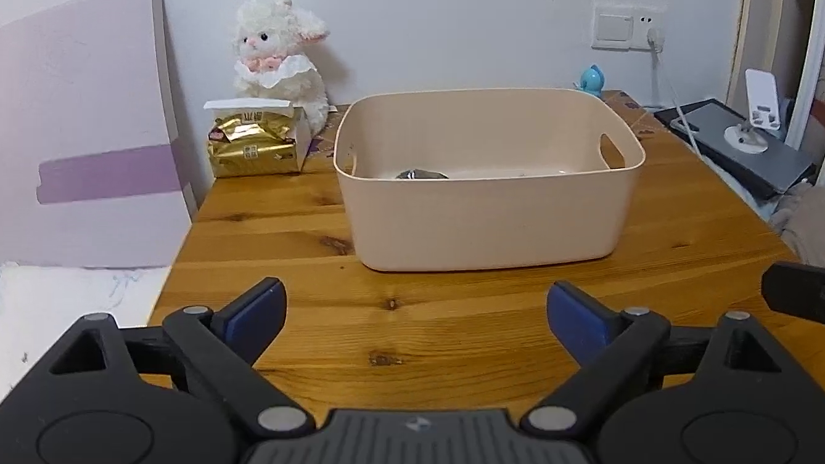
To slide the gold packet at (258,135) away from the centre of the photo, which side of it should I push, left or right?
right
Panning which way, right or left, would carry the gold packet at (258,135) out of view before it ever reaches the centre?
right
